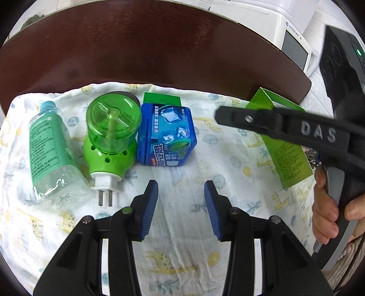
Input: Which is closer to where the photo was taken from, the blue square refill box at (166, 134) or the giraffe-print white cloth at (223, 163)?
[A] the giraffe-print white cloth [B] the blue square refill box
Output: B
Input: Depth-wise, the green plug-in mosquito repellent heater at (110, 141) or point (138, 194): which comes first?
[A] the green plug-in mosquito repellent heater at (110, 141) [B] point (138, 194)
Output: A
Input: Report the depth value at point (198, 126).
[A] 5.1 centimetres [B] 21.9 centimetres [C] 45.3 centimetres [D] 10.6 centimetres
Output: B
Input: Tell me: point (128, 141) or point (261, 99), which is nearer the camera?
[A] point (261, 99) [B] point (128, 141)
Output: B
